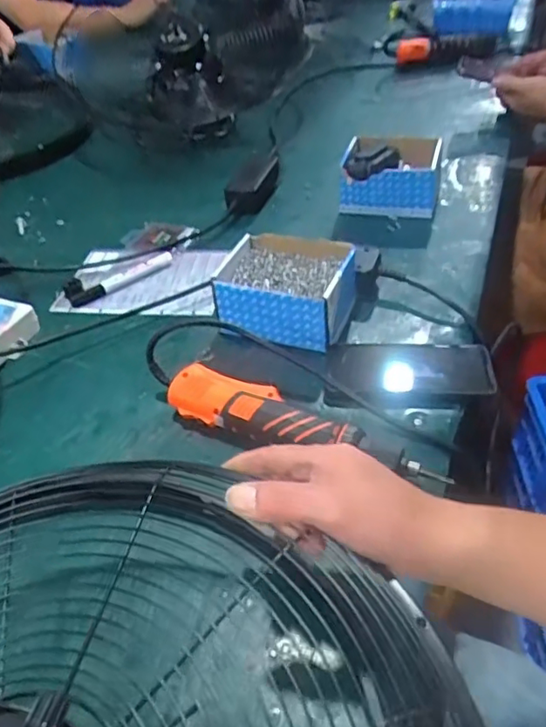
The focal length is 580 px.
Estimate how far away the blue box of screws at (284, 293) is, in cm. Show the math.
Opposite edges: (213, 292), (356, 292)
Actual size across the view ≈ 16.3 cm
Size in the image = 356 - 213 = 143 px
Distance = focal length · actual size / size in the image = 580 · 16.3 / 143 = 66.1 cm
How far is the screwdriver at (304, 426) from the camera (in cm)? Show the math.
Opposite edges: (167, 389), (450, 479)
Actual size across the view ≈ 26.8 cm
Size in the image = √((450 - 167)² + (479 - 389)²) = 297 px
Distance = focal length · actual size / size in the image = 580 · 26.8 / 297 = 52.3 cm
